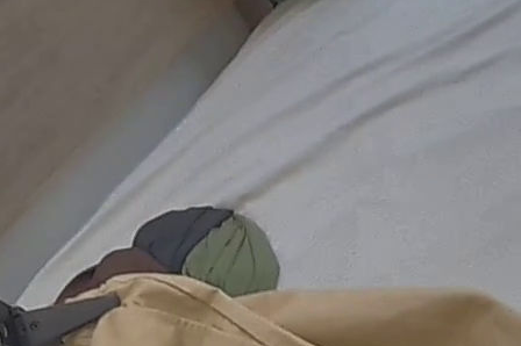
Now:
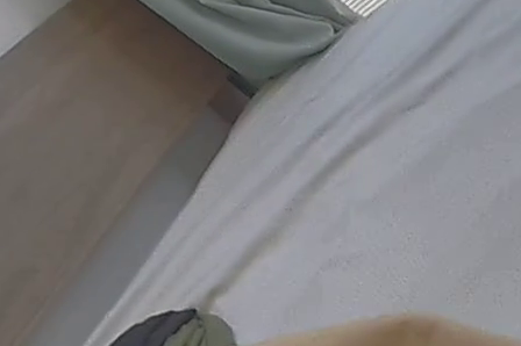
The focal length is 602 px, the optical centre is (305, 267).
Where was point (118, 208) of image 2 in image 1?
[138, 87]
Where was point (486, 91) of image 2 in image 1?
[516, 95]
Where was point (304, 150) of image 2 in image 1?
[338, 85]
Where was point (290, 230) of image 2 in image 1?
[325, 161]
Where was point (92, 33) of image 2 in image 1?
out of view
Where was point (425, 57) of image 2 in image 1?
[463, 36]
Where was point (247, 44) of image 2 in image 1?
out of view
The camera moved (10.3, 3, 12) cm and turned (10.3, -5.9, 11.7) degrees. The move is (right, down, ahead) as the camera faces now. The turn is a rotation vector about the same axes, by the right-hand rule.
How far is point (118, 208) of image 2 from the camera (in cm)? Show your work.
Match in image 1: (138, 87)
Lens distortion: too large to triangulate
Depth: about 116.2 cm
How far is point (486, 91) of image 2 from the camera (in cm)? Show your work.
Match in image 1: (516, 95)
Lens distortion: too large to triangulate
Depth: about 50.6 cm
